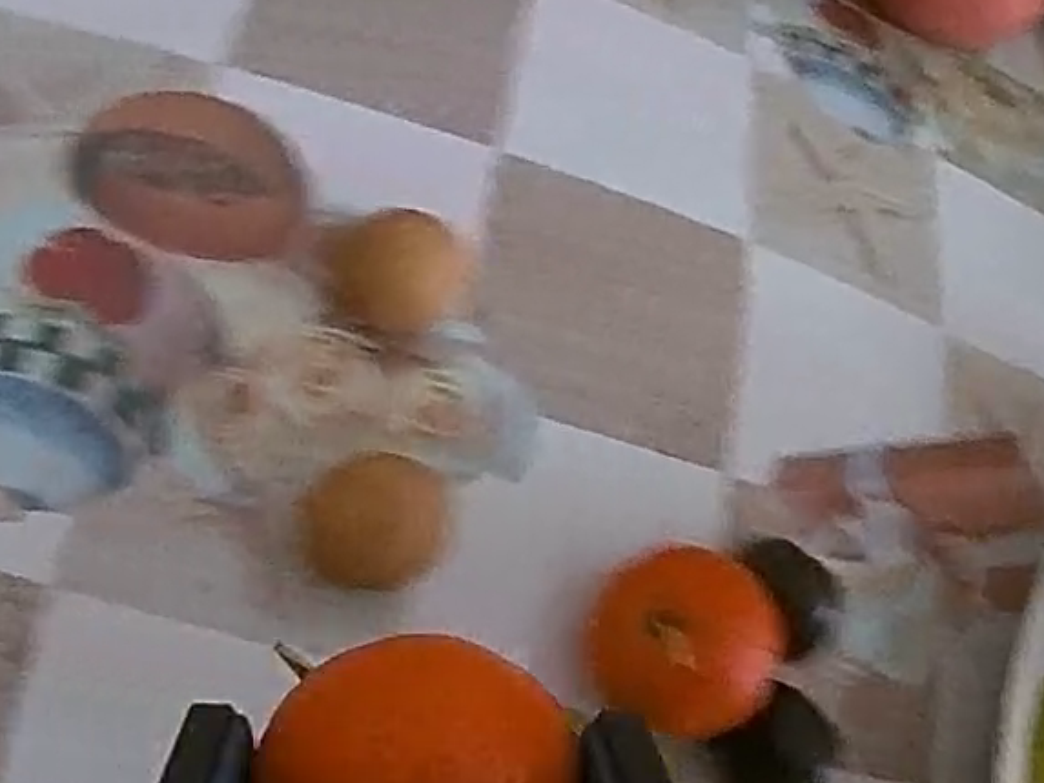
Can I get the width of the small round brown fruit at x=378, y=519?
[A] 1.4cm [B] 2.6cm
[B] 2.6cm

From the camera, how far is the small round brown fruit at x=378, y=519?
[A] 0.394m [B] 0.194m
[B] 0.194m

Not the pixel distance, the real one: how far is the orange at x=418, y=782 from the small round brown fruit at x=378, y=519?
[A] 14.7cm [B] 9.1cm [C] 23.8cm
[B] 9.1cm

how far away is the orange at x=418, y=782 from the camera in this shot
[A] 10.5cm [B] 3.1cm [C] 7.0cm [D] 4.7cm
[A] 10.5cm

